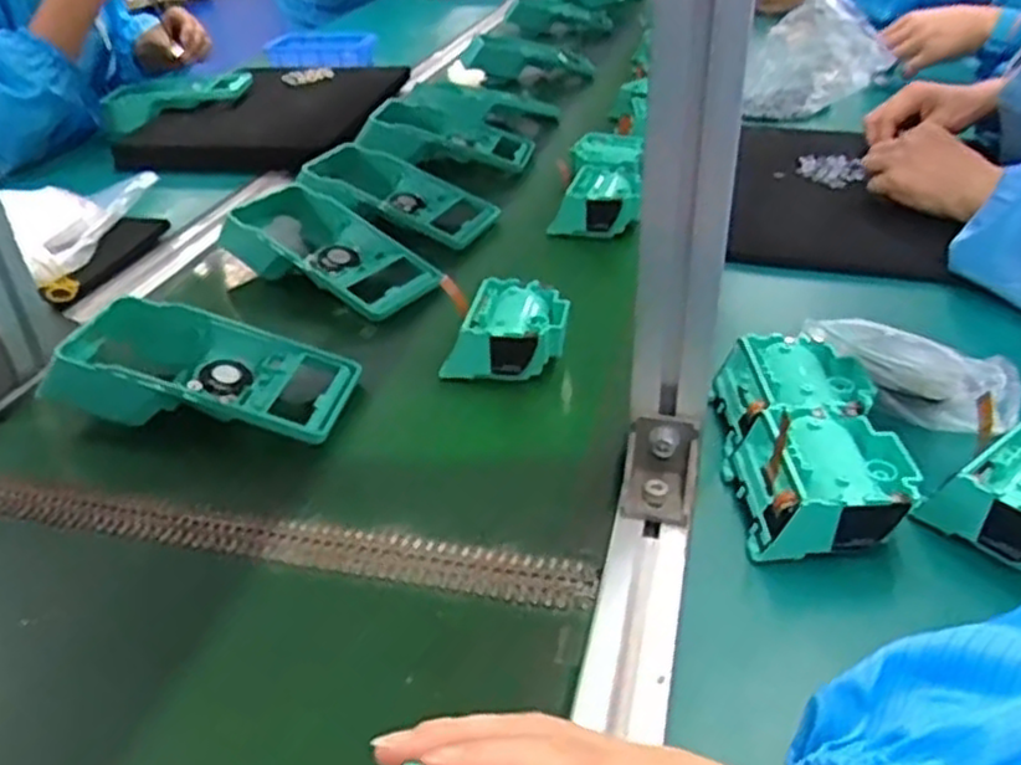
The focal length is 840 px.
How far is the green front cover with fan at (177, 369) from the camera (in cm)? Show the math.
Edges: (56, 348), (355, 390)
Actual size: about 19.3 cm
Size in the image = sqrt((355 - 56)^2 + (390 - 348)^2) = 302 px
Distance = focal length * actual size / size in the image = 840 * 19.3 / 302 = 53.7 cm
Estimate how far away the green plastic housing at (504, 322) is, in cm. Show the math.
Edges: (440, 378), (569, 301)
Actual size: about 10.2 cm
Size in the image = sqrt((569 - 440)^2 + (378 - 301)^2) = 150 px
Distance = focal length * actual size / size in the image = 840 * 10.2 / 150 = 57.1 cm
